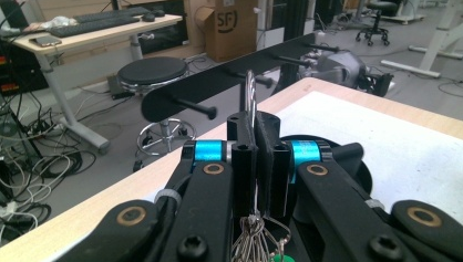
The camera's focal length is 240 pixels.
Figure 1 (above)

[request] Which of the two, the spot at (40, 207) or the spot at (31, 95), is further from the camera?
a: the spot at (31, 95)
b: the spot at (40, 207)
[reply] a
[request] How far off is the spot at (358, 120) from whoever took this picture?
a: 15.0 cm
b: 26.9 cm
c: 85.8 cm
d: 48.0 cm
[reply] d
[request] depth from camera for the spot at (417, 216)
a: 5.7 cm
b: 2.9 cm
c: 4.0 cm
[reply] a
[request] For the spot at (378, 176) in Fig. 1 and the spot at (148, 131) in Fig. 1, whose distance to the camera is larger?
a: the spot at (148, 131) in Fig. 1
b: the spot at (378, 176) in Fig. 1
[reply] a
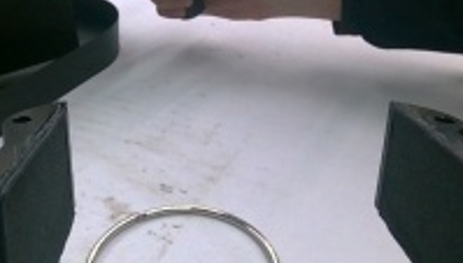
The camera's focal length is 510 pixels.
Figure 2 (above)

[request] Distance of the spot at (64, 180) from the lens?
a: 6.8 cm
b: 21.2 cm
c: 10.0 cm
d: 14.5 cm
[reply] c
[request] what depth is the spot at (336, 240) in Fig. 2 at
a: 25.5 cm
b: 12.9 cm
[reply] a
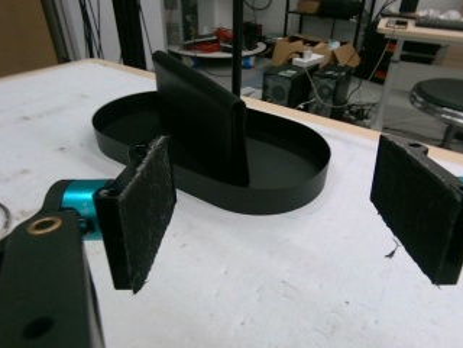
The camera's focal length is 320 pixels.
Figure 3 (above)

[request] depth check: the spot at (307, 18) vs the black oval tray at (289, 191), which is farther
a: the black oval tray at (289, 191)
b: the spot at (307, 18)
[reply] b
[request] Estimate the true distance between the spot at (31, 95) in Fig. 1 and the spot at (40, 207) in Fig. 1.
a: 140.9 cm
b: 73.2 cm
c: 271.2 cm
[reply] a
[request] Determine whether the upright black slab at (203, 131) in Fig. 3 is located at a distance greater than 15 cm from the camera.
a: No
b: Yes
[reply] b
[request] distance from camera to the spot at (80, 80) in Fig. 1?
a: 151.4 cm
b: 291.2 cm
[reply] a
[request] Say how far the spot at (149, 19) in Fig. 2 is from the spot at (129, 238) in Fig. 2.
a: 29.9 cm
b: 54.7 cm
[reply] a
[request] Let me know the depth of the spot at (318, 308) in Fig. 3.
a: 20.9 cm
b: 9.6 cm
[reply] a
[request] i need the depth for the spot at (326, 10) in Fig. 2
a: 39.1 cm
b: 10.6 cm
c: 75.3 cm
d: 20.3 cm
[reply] a
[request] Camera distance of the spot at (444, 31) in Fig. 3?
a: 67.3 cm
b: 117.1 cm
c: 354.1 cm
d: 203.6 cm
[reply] b
